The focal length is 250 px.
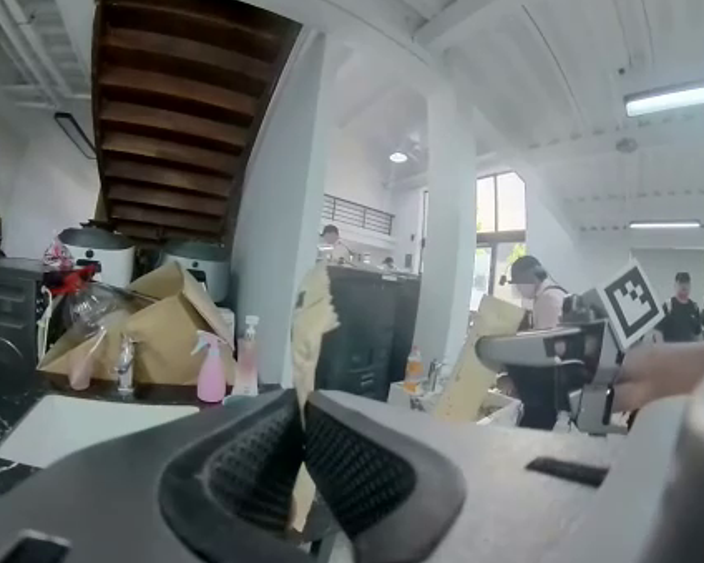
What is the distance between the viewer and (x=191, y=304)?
626 mm

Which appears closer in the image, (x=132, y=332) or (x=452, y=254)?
(x=132, y=332)

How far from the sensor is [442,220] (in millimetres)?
1539

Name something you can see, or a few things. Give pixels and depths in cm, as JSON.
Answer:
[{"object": "sink", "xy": [105, 422], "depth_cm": 40.1}]

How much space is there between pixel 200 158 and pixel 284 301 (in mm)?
1616

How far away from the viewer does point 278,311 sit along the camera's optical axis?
123.9cm

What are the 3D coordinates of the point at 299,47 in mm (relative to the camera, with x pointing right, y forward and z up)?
(-304, 1380, 1717)

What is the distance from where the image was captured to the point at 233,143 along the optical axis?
1707mm

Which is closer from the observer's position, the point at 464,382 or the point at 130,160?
the point at 464,382

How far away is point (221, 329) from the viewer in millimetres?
725

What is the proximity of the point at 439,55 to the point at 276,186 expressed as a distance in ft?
4.961

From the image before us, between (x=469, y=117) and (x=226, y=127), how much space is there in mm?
1856

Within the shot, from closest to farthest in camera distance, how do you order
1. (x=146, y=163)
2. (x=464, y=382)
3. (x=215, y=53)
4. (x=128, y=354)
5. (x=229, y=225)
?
(x=464, y=382) < (x=128, y=354) < (x=215, y=53) < (x=146, y=163) < (x=229, y=225)

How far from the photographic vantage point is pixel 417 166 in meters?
2.040

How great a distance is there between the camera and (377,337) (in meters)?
1.490

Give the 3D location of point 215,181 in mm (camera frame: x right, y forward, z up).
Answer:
(-1282, 2040, 963)

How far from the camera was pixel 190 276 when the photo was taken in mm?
855

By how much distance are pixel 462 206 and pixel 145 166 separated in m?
2.565
